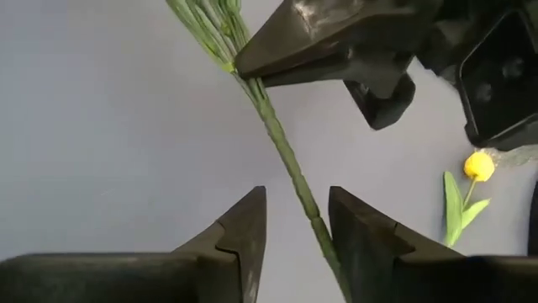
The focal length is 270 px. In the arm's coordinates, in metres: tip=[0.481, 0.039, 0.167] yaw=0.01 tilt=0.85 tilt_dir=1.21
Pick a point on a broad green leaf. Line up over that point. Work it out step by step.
Broad green leaf: pixel (452, 196)
Going straight down, the gripper lands at: (216, 239)
Gap right in the image ≈ 0.303 m
Gap up in the image ≈ 0.064 m
Image right, in the arm's axes = (cos(yaw), sin(yaw)) = (cos(0.01), sin(0.01)) = (1.000, 0.010)
Image up, in the arm's axes = (-sin(yaw), cos(yaw)) = (-0.010, 1.000)
Move = gap right * image right + gap up * image up = 0.303 * (1.000, 0.010) + 0.064 * (-0.010, 1.000) = (0.302, 0.067) m
Target = tip + move = (0.481, 0.039) + (0.302, 0.067) = (0.783, 0.106) m
Distance to move = sqrt(0.302^2 + 0.067^2) = 0.309 m
Lined up before the move (within 0.02 m)? 0.309 >= 0.02, so no
